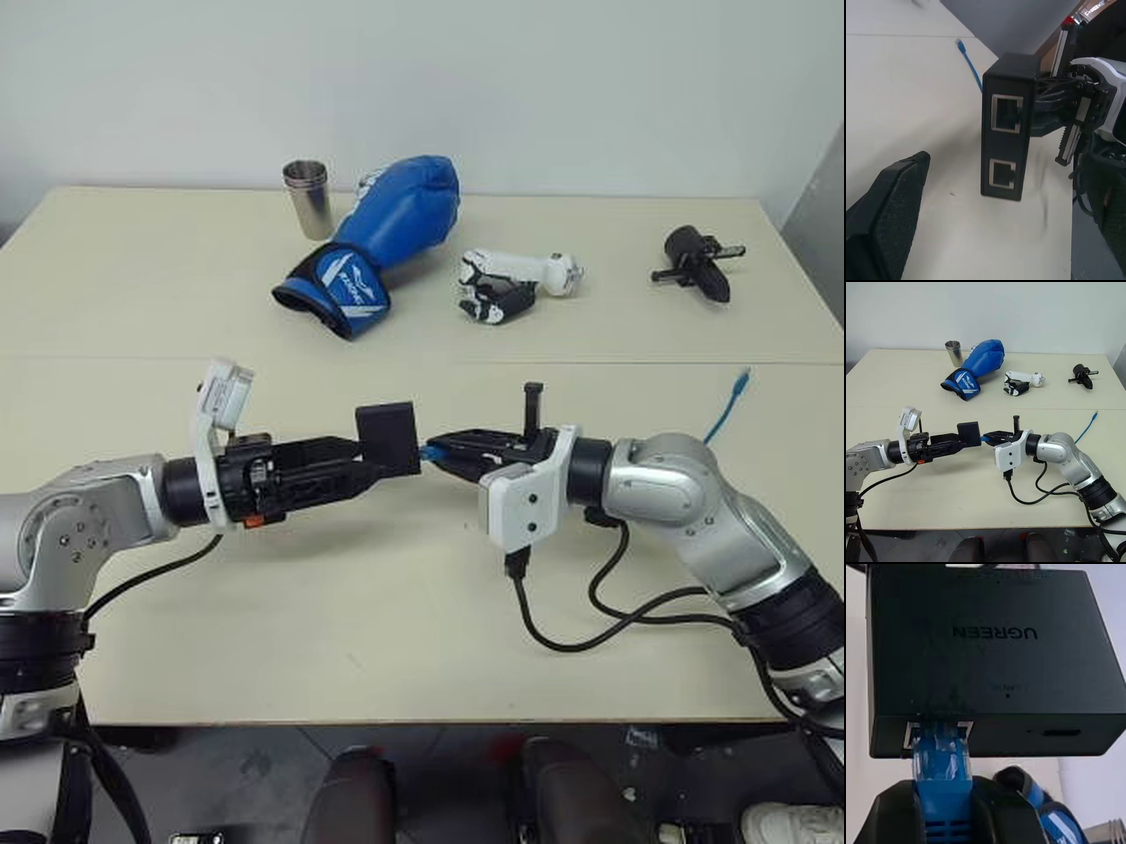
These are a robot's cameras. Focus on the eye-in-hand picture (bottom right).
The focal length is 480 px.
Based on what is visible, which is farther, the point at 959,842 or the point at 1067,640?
the point at 1067,640

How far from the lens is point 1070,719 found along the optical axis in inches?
4.50

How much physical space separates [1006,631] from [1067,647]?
16 mm

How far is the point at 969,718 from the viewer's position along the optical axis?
0.347ft

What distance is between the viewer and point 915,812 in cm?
7.6

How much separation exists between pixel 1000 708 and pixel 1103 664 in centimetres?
3.3

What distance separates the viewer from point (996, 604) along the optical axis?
0.421 feet

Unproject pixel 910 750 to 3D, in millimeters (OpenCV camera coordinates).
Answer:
(-18, 11, 113)

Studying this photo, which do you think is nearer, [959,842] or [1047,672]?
[959,842]

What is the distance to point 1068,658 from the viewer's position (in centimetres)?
12.3

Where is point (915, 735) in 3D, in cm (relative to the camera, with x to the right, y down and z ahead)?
(-1.6, 0.7, 10.6)

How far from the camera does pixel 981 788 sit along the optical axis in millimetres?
94

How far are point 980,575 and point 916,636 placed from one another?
30 millimetres

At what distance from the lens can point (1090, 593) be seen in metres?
0.140

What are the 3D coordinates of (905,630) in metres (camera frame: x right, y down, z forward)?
(-0.020, -0.018, 0.116)

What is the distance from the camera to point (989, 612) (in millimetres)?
126

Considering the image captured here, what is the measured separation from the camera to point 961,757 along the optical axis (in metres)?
0.100

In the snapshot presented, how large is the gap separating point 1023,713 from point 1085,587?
50mm
